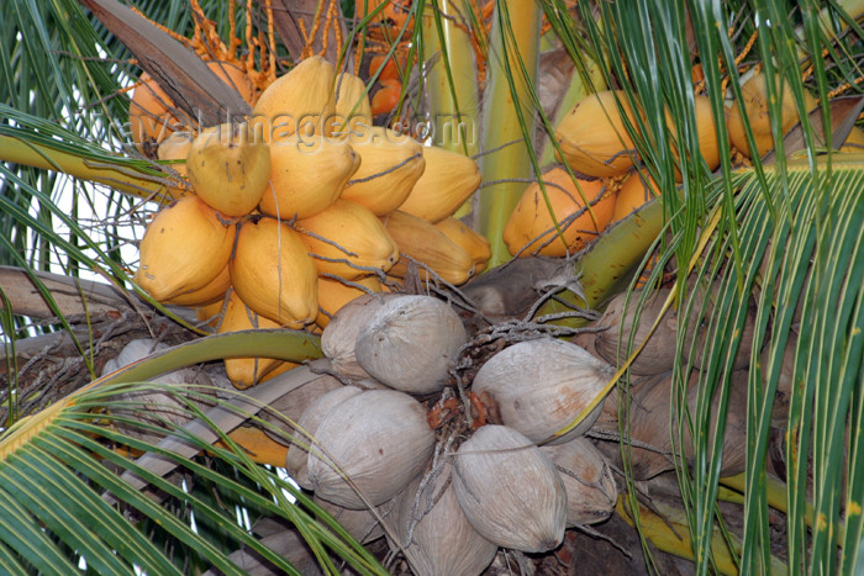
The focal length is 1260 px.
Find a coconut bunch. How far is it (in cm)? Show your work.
Position in the image: (303, 212)
Endpoints: (140, 262), (475, 163)
Span in pixels = √((475 − 140)² + (262 − 163)²) = 349 px
Real span ≈ 56.0 cm
Distance = focal length × real span / span in pixels = 1260 × 56.0 / 349 = 202.2 cm
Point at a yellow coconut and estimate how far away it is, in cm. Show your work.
Position in the image: (567, 215)
Endpoints: (504, 241), (612, 194)
Span in pixels = √((612 − 504)² + (241 − 194)²) = 118 px
Real span ≈ 20.7 cm
Distance = focal length × real span / span in pixels = 1260 × 20.7 / 118 = 221.0 cm
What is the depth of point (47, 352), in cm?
206.5
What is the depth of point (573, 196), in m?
2.207
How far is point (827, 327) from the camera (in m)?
1.480
